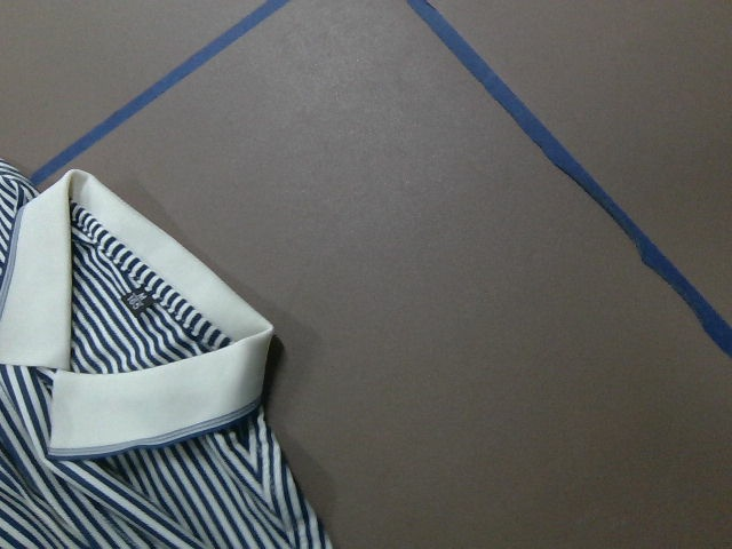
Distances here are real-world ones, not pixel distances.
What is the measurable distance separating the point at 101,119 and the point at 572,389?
1.051 feet

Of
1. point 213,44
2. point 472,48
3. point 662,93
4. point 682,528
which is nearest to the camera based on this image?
point 682,528

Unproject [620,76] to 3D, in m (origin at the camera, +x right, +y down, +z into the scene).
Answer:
(0.136, -0.106, 0.284)

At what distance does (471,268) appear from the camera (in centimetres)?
27.2

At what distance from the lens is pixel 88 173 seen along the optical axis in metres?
0.323

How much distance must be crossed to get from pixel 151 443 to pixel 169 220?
0.125 metres

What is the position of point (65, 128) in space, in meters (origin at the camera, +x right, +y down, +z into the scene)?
(-0.195, -0.093, 0.341)

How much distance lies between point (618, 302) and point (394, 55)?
0.186 m

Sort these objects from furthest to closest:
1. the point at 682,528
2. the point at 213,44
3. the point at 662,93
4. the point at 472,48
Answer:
the point at 213,44
the point at 472,48
the point at 662,93
the point at 682,528

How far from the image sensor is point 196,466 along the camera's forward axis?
0.874ft

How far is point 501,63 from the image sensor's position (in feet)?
0.977

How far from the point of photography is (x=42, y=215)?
317 millimetres

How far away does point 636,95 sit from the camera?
0.916 feet

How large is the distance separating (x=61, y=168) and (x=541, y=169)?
0.291m

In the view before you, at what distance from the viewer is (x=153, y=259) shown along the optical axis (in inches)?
11.89

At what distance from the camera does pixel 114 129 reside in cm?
33.4

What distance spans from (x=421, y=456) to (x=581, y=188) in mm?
158

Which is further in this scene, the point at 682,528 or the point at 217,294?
the point at 217,294

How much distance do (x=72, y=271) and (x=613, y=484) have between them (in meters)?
0.307

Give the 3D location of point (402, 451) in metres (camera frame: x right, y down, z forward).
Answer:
(0.017, 0.087, 0.257)

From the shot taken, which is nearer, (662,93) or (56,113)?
(662,93)

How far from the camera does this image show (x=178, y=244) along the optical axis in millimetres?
303

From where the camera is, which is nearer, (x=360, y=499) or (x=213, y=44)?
(x=360, y=499)
